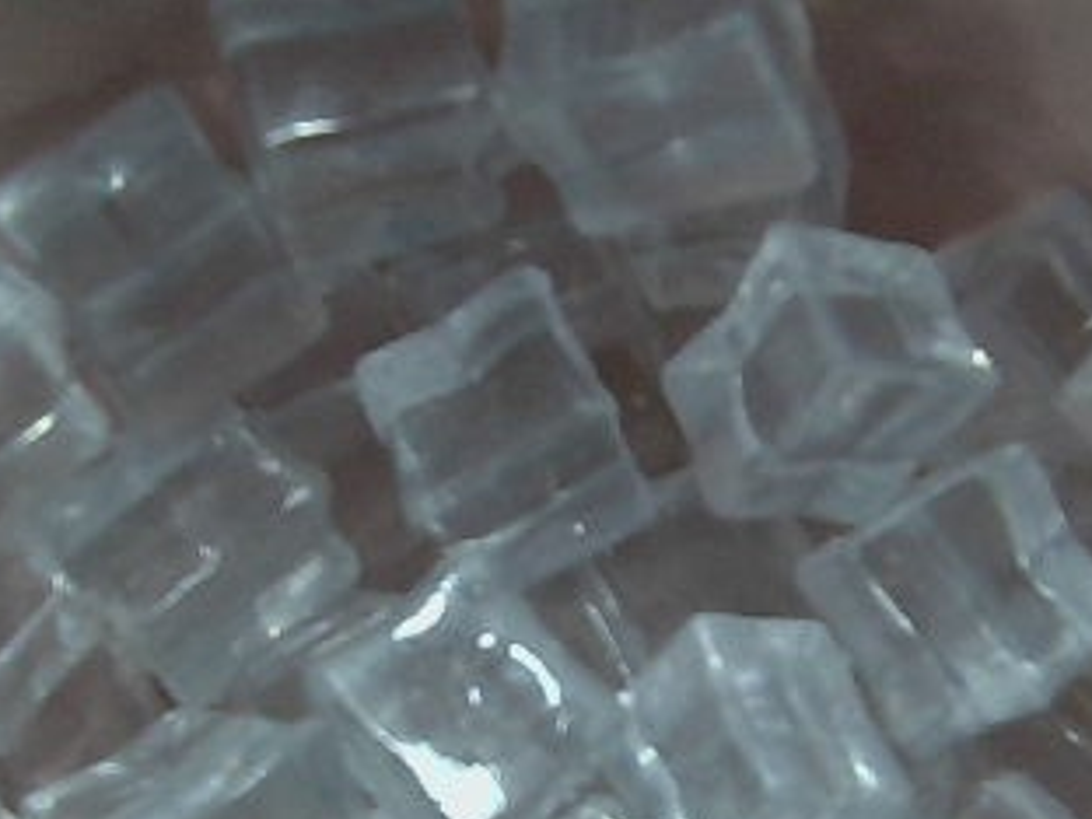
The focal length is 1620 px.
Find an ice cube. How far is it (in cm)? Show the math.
Position in the image: (838, 365)
Edge pixels: (704, 496), (931, 259)
Apparent span = sqrt((931 - 704)^2 + (496 - 259)^2) = 328 px
Actual span ≈ 3.2 cm
Distance = focal length * actual span / apparent span = 1620 * 3.2 / 328 = 15.8 cm
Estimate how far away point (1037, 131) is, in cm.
15.5
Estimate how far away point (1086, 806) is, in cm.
17.0
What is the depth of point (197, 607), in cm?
16.4
